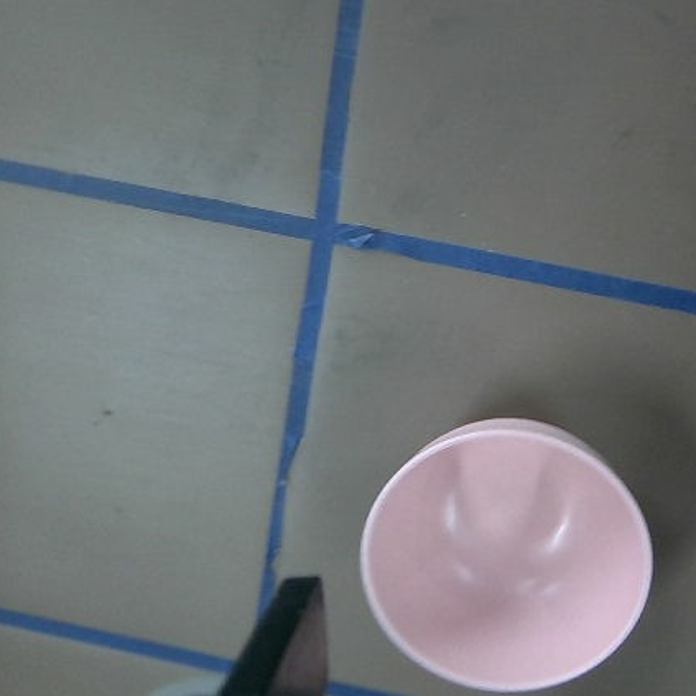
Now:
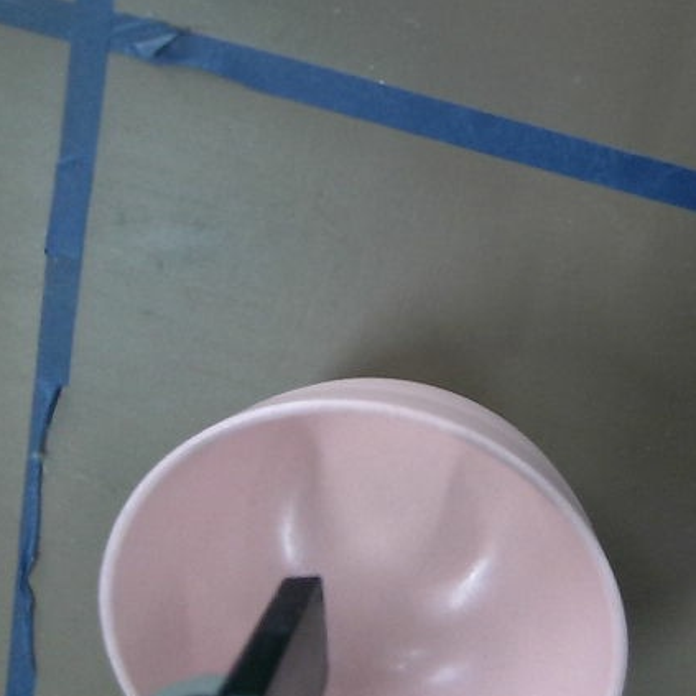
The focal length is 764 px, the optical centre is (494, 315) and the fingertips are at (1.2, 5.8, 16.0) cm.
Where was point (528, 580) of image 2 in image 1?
[592, 531]
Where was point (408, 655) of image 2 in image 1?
[522, 584]
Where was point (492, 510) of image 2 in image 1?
[568, 490]
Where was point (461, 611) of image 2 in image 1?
[552, 554]
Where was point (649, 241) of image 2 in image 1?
[647, 327]
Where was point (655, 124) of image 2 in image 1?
[645, 264]
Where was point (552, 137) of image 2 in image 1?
[588, 274]
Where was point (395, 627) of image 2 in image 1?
[512, 568]
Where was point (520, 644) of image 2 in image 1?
[590, 569]
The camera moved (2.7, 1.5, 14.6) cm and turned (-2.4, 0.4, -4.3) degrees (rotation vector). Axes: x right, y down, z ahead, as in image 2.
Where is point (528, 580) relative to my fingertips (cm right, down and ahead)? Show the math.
Same point in image 1: (592, 531)
Lens distortion: small
Corrected for the turn = (592, 531) rotated by (2.4, -0.4, 4.3) degrees = (570, 503)
Parallax in y = 503 - 580 = -77 px
Pixels from centre = 503 - 315 = 188 px
Depth = (focal length * move down - pixels from centre * move ahead) / parallax = (764 * 1.5 - 188 * 14.6) / (-77) = (1146 - 2744.8) / (-77) = -1598.8 / (-77) = 20.8 cm
Right of the camera = (x - centre x) * depth / focal length = (528 - 494) * 20.8 / 764 = 0.9 cm
Down from the camera = (y - centre y) * depth / focal length = (580 - 315) * 20.8 / 764 = 7.2 cm
From the fingertips = (right, down, depth) - fingertips = (0.9, 7.2, 20.8) - (1.2, 5.8, 16.0) = (-0.3, 1.4, 4.8) cm
If I closed now, would that point be between the fingertips? no
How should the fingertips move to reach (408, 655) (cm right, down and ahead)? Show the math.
Same point in image 1: (522, 584)
Lens distortion: small
Corrected for the turn = (522, 584) rotated by (2.4, -0.4, 4.3) degrees = (498, 550)
Parallax in y = 550 - 655 = -105 px
Pixels from centre = 550 - 315 = 235 px
Depth = (focal length * move down - pixels from centre * move ahead) / parallax = (764 * 1.5 - 235 * 14.6) / (-105) = (1146 - 3431) / (-105) = -2285 / (-105) = 21.8 cm
Right of the camera = (x - centre x) * depth / focal length = (408 - 494) * 21.8 / 764 = -2.5 cm
Down from the camera = (y - centre y) * depth / focal length = (655 - 315) * 21.8 / 764 = 9.7 cm
From the fingertips = (right, down, depth) - fingertips = (-2.5, 9.7, 21.8) - (1.2, 5.8, 16.0) = (-3.7, 3.9, 5.8) cm
If I closed now, would that point be between the fingertips? no
